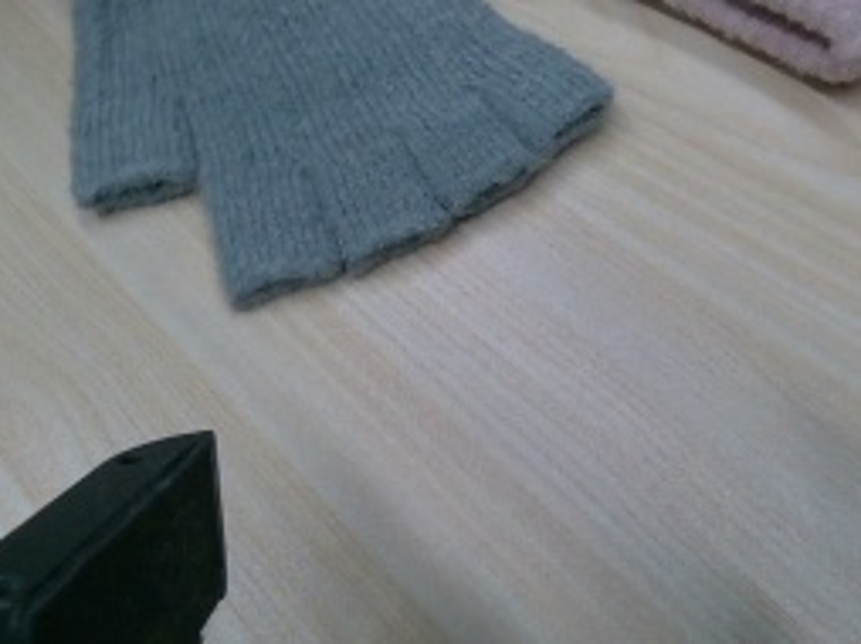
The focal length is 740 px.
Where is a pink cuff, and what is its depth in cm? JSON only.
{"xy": [832, 38], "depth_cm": 15.8}
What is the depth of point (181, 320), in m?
0.155
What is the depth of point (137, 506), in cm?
7.1
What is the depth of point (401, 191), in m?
0.161
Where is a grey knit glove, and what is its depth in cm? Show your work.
Pixel: (354, 116)
Edge pixels: (76, 152), (557, 152)
Size in the image = 557 − 76 = 481 px
True size ≈ 11.4 cm
Distance = focal length × true size ÷ size in the image = 740 × 11.4 ÷ 481 = 17.5 cm
